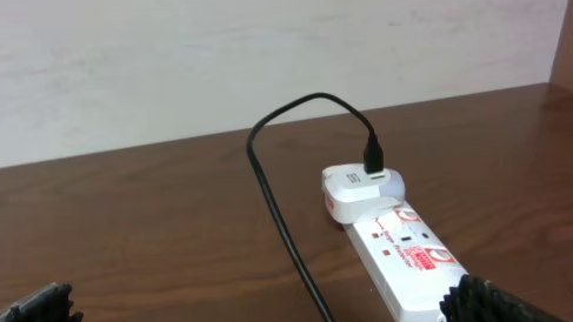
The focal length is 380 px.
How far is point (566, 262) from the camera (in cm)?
30.5
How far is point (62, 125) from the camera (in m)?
0.593
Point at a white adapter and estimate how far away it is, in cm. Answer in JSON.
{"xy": [414, 268], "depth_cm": 28.8}
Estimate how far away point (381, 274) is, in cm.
29.2
